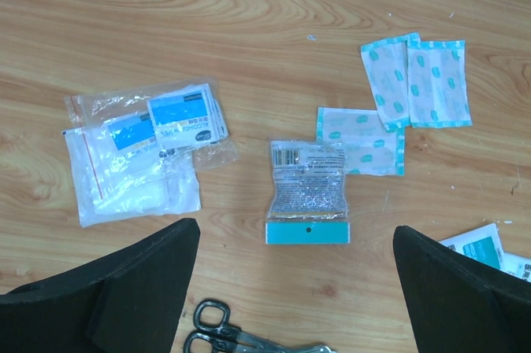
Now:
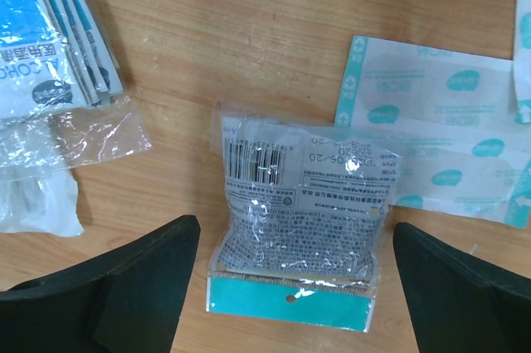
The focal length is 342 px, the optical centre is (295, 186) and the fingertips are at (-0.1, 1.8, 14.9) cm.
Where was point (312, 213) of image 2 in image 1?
[313, 176]
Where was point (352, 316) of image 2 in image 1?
[340, 235]
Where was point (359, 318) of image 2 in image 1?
[344, 236]
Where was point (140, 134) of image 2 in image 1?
[232, 155]
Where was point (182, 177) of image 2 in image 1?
[251, 174]
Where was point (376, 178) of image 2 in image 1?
[336, 157]
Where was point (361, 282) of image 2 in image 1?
[341, 213]
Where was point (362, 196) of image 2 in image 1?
[333, 165]
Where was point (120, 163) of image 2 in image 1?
[221, 170]
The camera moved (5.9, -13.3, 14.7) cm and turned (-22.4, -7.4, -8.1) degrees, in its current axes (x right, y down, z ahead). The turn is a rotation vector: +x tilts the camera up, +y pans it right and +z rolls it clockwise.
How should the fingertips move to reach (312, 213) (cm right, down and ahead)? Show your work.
Match in image 1: (313, 176)
Lens distortion: small
With the camera's turn undone = (313, 176) rotated by (22.4, 7.4, 8.1) degrees = (374, 39)
Parallax in y = 39 − 213 = -174 px
Pixels from centre = 39 − 186 = -147 px
Depth = (focal length × move down − pixels from centre × move ahead) ÷ parallax = (342 × (-13.3) − (-147) × 14.7) ÷ (-174) = (-4548.6 − (-2160.9)) ÷ (-174) = -2387.7 ÷ (-174) = 13.7 cm
Right of the camera = (x − centre x) × depth ÷ focal length = (312 − 295) × 13.7 ÷ 342 = 0.7 cm
Down from the camera = (y − centre y) × depth ÷ focal length = (213 − 186) × 13.7 ÷ 342 = 1.1 cm
From the fingertips = (right, down, depth) − fingertips = (0.7, 1.1, 13.7) − (-0.1, 1.8, 14.9) = (0.8, -0.7, -1.2) cm
Is that point where the fingertips would close? maybe
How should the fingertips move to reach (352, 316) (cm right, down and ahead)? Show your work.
Match in image 1: (340, 235)
Lens distortion: small
With the camera's turn undone = (340, 235) rotated by (22.4, 7.4, 8.1) degrees = (390, 109)
Parallax in y = 109 − 316 = -207 px
Pixels from centre = 109 − 186 = -77 px
Depth = (focal length × move down − pixels from centre × move ahead) ÷ parallax = (342 × (-13.3) − (-77) × 14.7) ÷ (-207) = (-4548.6 − (-1131.9)) ÷ (-207) = -3416.7 ÷ (-207) = 16.5 cm
Right of the camera = (x − centre x) × depth ÷ focal length = (352 − 295) × 16.5 ÷ 342 = 2.8 cm
Down from the camera = (y − centre y) × depth ÷ focal length = (316 − 186) × 16.5 ÷ 342 = 6.3 cm
From the fingertips = (right, down, depth) − fingertips = (2.8, 6.3, 16.5) − (-0.1, 1.8, 14.9) = (2.9, 4.5, 1.6) cm
Is that point where the fingertips would close? no
